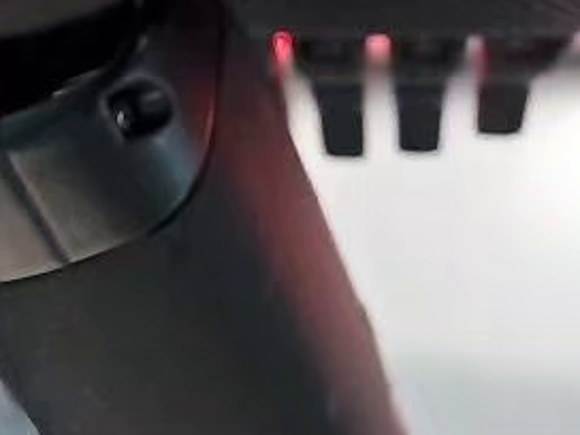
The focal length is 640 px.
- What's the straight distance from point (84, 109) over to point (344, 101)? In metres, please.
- About 0.091 metres.
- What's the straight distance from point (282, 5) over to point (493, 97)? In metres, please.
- About 0.076 metres.
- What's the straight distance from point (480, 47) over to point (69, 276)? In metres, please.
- About 0.083 metres.
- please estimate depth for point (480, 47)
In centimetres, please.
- 11.2 centimetres.
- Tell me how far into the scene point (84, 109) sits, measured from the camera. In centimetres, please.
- Depth: 5.5 centimetres.
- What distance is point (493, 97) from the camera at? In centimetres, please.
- Around 13.7 centimetres.
